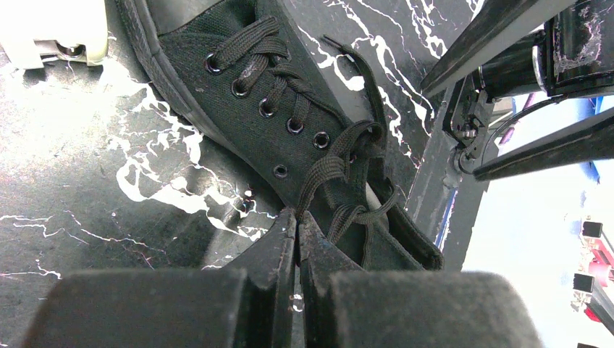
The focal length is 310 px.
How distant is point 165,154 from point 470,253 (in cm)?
34.4

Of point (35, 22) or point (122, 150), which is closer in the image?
point (35, 22)

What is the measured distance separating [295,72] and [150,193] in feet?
0.33

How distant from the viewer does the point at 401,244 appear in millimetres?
202

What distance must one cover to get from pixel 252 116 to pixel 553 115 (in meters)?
0.57

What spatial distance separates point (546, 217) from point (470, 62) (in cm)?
51.1

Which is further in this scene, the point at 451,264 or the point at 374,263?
the point at 451,264

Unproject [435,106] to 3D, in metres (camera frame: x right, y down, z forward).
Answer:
(0.138, -0.073, 0.320)

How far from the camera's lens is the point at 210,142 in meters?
0.19

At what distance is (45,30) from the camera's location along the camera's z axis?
0.12 meters

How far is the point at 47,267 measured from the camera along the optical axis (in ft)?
0.47

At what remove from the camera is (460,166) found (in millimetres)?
343

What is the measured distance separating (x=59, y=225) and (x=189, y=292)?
15.5 cm

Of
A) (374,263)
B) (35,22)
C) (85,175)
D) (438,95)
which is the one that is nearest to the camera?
(35,22)

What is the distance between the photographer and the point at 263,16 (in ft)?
0.52

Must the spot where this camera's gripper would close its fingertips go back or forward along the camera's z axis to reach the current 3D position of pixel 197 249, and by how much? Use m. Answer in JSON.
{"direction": "forward", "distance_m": 0.034}

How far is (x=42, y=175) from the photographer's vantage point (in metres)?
0.14

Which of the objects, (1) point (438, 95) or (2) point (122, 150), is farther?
(1) point (438, 95)

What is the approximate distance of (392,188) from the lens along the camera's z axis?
19.0 cm

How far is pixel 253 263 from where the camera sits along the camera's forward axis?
82mm

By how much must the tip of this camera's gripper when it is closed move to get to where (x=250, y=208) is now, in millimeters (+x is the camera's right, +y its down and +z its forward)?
(-31, 2, 53)

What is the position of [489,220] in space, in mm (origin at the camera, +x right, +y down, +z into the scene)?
(232, 54, 384)

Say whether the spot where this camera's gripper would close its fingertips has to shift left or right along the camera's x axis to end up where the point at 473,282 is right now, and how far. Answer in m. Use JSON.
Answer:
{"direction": "right", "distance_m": 0.020}

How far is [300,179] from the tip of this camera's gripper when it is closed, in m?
0.03

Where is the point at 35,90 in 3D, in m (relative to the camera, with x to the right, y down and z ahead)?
(-0.122, -0.040, 0.142)

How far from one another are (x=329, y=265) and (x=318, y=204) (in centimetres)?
8.8

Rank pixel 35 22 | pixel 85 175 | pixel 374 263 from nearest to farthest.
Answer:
pixel 35 22 < pixel 85 175 < pixel 374 263
